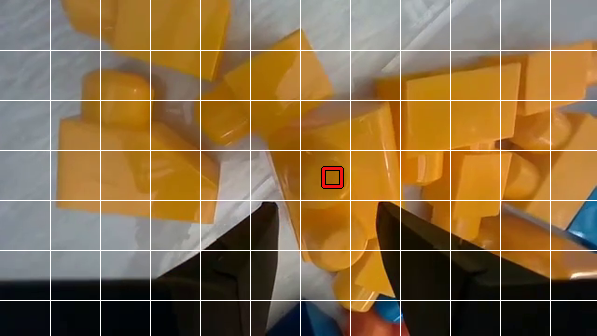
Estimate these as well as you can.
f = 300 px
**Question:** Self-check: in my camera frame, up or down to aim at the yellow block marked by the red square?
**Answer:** up

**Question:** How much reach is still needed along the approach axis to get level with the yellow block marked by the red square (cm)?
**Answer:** 1

